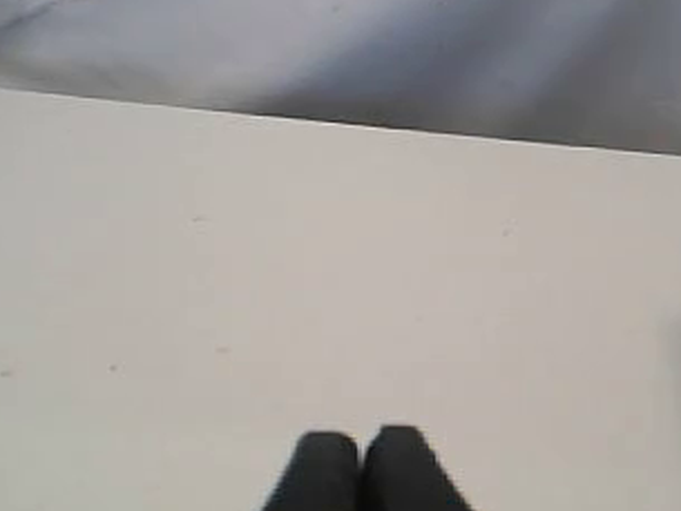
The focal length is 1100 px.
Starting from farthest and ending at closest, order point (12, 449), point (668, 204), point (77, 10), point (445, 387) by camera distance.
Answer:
point (77, 10) → point (668, 204) → point (445, 387) → point (12, 449)

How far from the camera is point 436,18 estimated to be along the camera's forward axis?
0.822 metres

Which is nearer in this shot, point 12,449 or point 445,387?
point 12,449

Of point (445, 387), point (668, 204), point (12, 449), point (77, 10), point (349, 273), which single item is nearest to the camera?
point (12, 449)

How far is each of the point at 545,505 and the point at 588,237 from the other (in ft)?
0.708

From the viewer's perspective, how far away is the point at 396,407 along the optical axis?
1.472 feet

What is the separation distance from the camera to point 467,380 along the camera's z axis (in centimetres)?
46.7

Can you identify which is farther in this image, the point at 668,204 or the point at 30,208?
the point at 668,204

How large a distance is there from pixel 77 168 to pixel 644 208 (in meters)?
0.319

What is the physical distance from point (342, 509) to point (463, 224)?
1.638 ft

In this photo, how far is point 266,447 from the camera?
0.422m

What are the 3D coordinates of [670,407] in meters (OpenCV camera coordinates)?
(0.139, 0.064, 0.460)

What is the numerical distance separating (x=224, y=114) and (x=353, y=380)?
0.284 meters

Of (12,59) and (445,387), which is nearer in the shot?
(445,387)

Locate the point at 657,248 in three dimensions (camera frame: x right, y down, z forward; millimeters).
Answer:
(167, -4, 578)

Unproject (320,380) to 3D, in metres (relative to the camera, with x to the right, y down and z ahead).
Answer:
(-0.008, 0.053, 0.460)

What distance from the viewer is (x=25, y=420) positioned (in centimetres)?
42.8

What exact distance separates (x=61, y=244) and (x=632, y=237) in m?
0.298

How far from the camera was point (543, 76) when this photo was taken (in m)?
0.845

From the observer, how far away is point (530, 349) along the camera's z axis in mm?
491

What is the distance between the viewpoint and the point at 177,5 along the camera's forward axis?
83.0cm

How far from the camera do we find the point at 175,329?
1.599ft

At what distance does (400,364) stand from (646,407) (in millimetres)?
104
